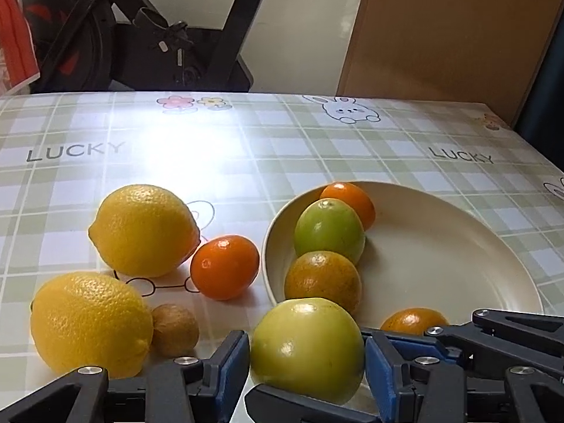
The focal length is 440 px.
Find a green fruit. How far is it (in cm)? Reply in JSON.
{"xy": [331, 227], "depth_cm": 26.8}
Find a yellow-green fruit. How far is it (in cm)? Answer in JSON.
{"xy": [142, 232], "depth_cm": 23.2}
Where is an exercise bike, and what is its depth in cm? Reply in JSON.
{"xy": [84, 50], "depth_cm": 102.9}
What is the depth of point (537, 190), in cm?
46.7
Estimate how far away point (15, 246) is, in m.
0.255
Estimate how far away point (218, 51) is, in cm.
101.3
